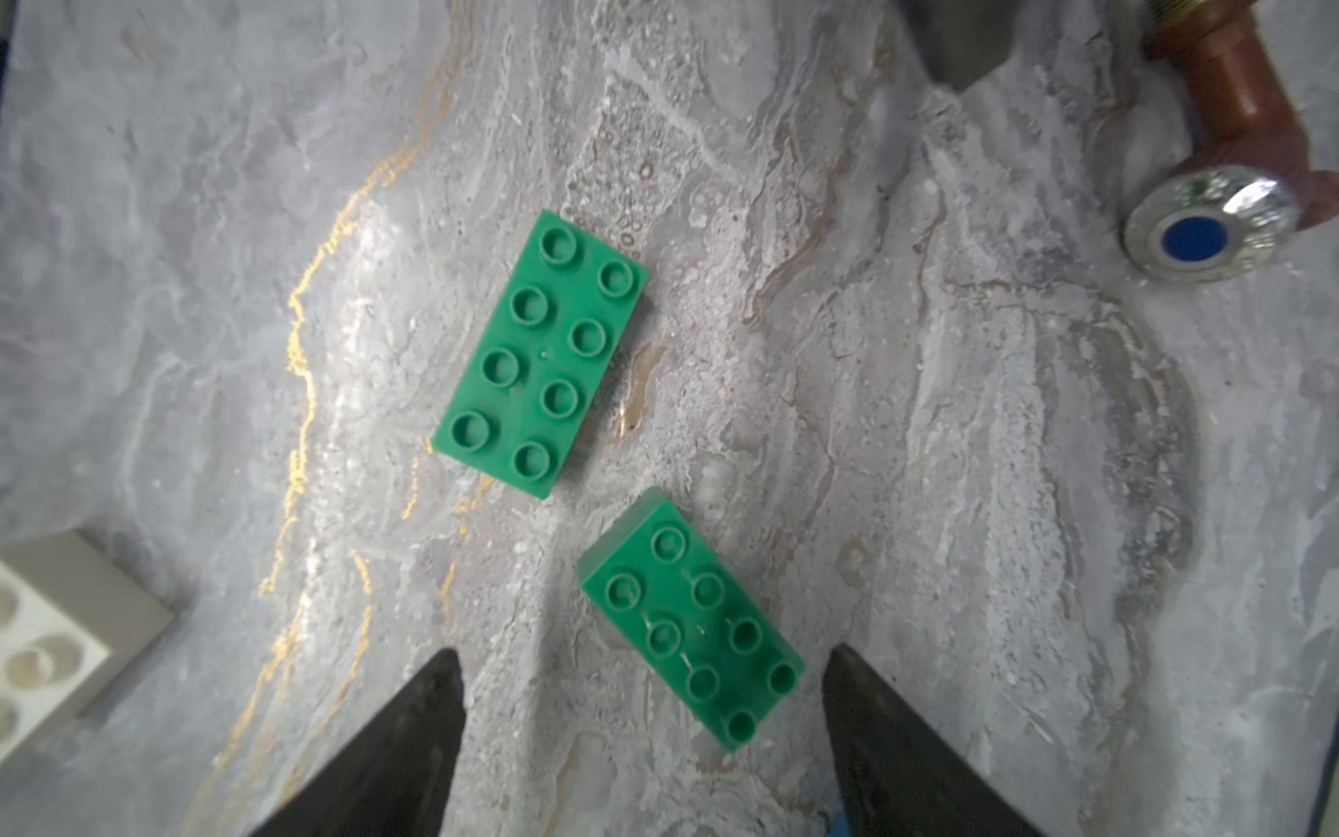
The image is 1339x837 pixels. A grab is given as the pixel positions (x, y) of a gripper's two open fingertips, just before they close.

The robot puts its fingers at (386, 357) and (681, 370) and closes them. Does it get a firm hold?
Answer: Yes

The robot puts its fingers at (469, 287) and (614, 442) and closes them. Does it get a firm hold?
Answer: Yes

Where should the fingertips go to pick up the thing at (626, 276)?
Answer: [[455, 312], [630, 405]]

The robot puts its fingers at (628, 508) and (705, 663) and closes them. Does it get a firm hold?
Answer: No

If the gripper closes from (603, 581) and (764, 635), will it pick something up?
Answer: No

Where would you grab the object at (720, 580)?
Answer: [[620, 681], [750, 542]]

